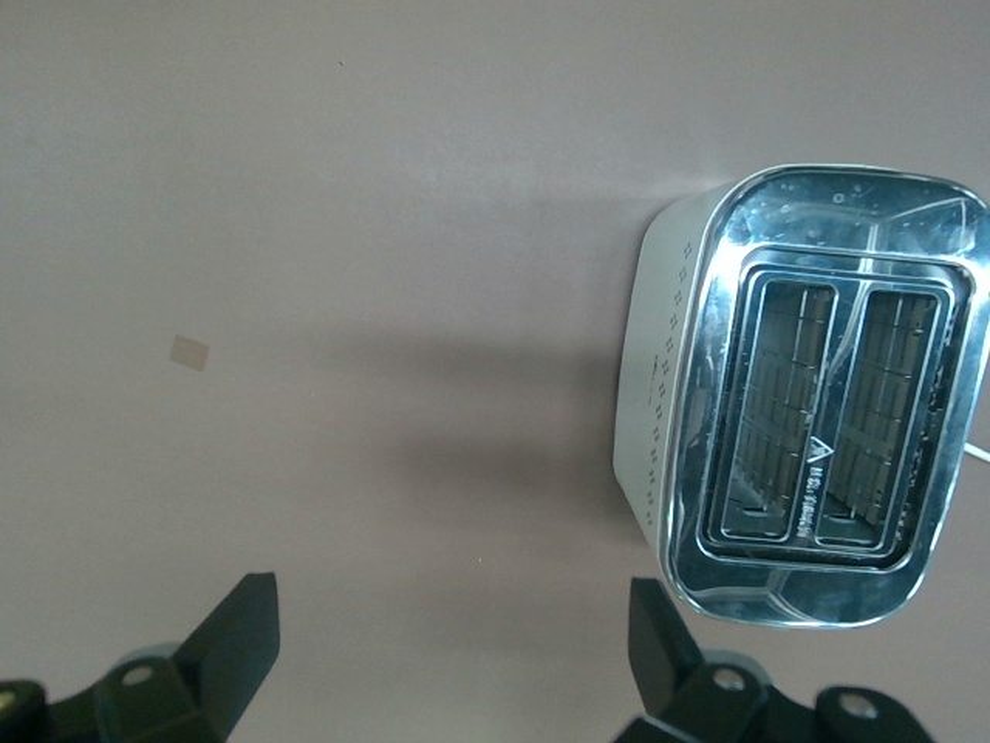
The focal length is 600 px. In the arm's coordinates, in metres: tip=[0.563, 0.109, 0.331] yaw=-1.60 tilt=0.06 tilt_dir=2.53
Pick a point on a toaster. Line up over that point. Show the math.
Toaster: at (806, 344)
Spot straight below the gripper: (495, 379)
Offset right in the picture ~ 0.172 m
Offset up in the picture ~ 0.047 m
Picture right, in the arm's axes = (cos(yaw), sin(yaw)) = (cos(-1.60), sin(-1.60)) = (-0.029, -1.000)
Picture up, in the arm's axes = (-sin(yaw), cos(yaw)) = (1.000, -0.029)
Move = offset right * picture right + offset up * picture up = 0.172 * (-0.029, -1.000) + 0.047 * (1.000, -0.029) = (0.042, -0.173) m
New position = tip + move = (0.563, 0.109) + (0.042, -0.173) = (0.605, -0.064) m
Distance to move = sqrt(0.042**2 + (-0.173)**2) = 0.178 m
Lined up to begin with (within 0.02 m)? 0.178 >= 0.02, so no
